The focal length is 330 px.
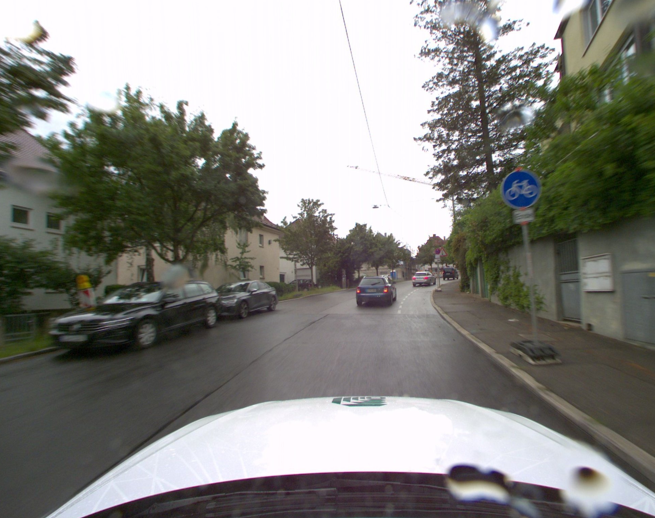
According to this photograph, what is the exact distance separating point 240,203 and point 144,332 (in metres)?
7.78

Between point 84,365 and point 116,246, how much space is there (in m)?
8.35

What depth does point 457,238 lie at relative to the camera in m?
23.3

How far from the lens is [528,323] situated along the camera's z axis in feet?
25.5

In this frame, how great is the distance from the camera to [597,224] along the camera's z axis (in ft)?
20.3

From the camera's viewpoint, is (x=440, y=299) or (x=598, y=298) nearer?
(x=598, y=298)

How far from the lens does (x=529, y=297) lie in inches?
363

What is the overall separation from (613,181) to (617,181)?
6 centimetres

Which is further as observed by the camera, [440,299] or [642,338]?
[440,299]

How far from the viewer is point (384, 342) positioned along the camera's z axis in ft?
23.4

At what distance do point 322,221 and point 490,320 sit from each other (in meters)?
20.4

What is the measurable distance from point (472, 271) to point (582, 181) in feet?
48.2

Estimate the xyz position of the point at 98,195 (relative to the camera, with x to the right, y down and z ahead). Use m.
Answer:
(-7.16, -1.95, 11.11)

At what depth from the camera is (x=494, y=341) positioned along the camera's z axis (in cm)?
582

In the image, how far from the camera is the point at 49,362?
22.2ft

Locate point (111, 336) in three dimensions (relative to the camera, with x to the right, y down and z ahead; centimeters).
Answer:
(-433, 157, 702)

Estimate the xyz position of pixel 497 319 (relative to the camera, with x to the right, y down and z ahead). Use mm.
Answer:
(4830, 1685, 8846)

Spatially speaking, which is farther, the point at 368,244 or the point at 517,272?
the point at 368,244

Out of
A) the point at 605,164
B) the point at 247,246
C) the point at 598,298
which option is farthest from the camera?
the point at 247,246

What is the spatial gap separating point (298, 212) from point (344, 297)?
11.3 m

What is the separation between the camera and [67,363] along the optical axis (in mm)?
6677

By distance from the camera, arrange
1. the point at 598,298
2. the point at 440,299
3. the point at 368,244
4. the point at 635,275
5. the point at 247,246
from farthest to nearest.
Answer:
the point at 368,244, the point at 247,246, the point at 440,299, the point at 598,298, the point at 635,275

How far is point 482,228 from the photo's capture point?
38.3ft
